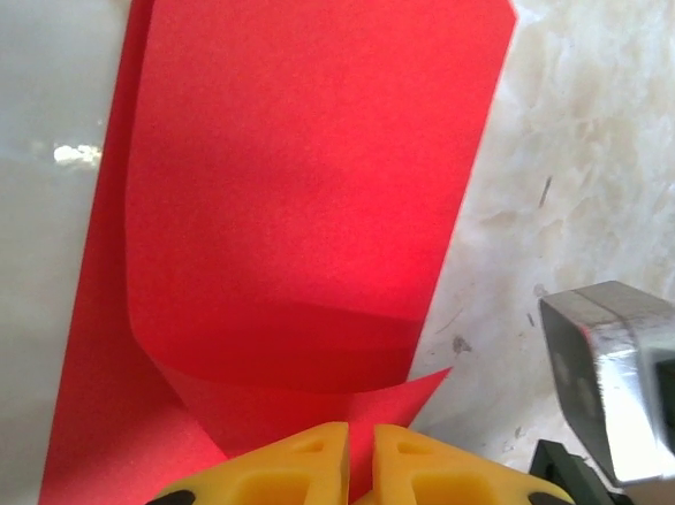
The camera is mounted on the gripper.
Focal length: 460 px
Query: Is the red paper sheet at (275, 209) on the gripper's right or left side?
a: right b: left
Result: b
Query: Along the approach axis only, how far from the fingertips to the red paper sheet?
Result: 1.1 in
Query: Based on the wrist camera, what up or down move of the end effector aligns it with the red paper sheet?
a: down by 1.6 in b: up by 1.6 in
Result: b
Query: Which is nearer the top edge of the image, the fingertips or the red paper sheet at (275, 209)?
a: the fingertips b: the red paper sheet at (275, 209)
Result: b
